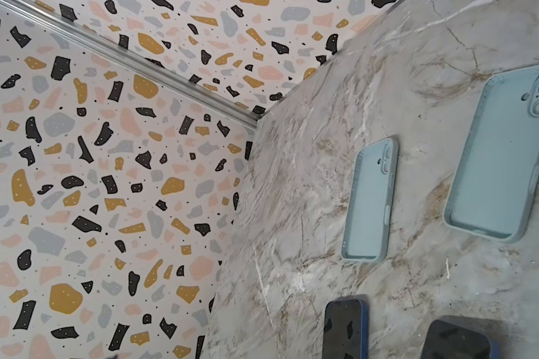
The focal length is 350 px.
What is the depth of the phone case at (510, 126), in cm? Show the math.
True size ≈ 15.1 cm
Opposite edges: (479, 235), (528, 67)
Size in pixels = √((528 - 479)² + (235 - 67)²) = 175 px
Distance = focal length × true size / size in pixels = 350 × 15.1 / 175 = 30.2 cm
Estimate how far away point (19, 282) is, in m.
0.717
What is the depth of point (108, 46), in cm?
85.8
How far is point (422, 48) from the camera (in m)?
0.471
